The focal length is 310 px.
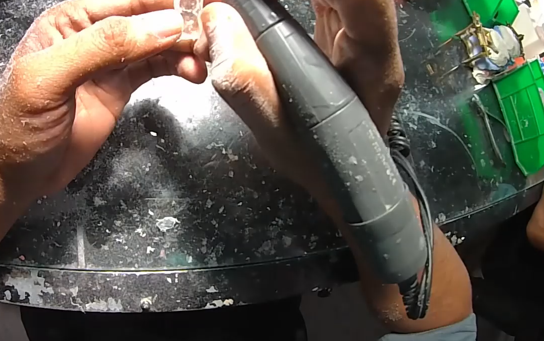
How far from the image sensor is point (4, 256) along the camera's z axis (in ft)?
0.521

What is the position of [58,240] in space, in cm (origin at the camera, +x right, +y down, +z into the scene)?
(-14.6, 5.4, 17.7)

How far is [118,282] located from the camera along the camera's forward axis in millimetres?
192

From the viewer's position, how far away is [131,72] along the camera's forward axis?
0.541 feet

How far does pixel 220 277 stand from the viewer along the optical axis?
0.722 ft

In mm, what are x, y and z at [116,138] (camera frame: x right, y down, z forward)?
(-112, -22, 202)

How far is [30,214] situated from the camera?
17.1cm

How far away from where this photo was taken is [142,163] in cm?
20.7

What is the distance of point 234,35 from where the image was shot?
0.330ft

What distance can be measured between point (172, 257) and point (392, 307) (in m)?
0.183

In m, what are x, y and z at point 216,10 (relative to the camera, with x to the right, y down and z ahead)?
(-0.018, -0.058, 0.100)

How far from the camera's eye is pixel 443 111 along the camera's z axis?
0.343 m

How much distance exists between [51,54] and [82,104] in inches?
2.33

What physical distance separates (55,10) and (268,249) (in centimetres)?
21.4

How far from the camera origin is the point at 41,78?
0.273 ft

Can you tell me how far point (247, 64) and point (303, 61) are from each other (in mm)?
19
